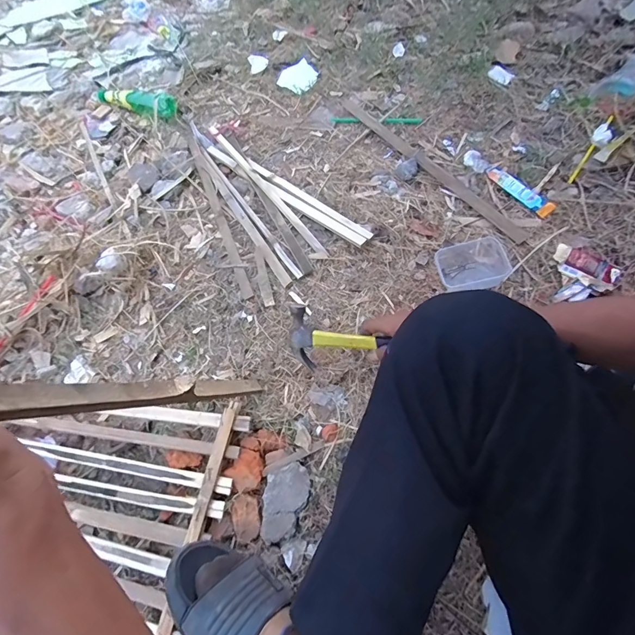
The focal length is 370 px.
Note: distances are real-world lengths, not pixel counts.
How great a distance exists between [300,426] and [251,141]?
687mm

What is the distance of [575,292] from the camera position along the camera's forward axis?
0.594m

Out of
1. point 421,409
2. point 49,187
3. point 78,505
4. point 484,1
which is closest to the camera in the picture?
point 421,409

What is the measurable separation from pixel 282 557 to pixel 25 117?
1.210 meters

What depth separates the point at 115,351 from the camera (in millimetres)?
687

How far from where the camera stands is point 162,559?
494 millimetres

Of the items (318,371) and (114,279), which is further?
(114,279)

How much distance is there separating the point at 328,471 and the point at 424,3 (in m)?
1.256

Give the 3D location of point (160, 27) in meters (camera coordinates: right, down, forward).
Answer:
(-0.472, -0.869, 1.097)

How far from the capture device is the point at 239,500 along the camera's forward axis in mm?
530

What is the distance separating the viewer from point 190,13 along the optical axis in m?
1.158

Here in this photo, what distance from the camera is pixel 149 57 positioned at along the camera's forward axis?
42.41 inches

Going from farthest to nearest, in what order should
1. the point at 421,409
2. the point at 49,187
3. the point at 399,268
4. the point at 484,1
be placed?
the point at 484,1
the point at 49,187
the point at 399,268
the point at 421,409

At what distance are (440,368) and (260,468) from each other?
0.353 m

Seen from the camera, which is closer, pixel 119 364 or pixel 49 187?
pixel 119 364

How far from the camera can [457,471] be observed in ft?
1.011

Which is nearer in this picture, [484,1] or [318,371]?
[318,371]

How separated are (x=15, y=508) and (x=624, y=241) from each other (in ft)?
2.738

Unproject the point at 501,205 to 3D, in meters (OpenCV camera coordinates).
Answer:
(0.348, -0.213, 0.697)

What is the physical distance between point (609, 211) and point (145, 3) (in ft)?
4.755

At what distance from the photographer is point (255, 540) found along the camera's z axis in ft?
1.684

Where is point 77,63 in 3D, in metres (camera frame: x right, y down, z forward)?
(-0.710, -0.752, 1.087)

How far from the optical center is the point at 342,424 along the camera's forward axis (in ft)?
1.837
